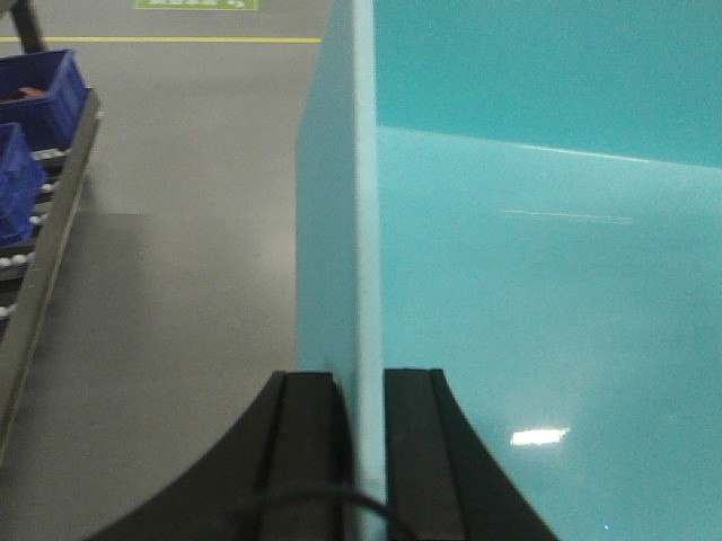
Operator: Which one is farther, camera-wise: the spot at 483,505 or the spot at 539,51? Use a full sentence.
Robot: As for the spot at 483,505 and the spot at 539,51, the farther away is the spot at 539,51.
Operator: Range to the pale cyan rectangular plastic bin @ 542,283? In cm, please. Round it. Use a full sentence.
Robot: Along the camera's viewing axis, the pale cyan rectangular plastic bin @ 542,283 is 23 cm out.
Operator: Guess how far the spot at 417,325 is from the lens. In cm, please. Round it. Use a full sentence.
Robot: The spot at 417,325 lies at roughly 21 cm from the camera.
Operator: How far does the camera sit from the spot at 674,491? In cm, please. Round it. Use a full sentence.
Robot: Along the camera's viewing axis, the spot at 674,491 is 21 cm out.
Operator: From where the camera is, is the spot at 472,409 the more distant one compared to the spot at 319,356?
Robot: yes
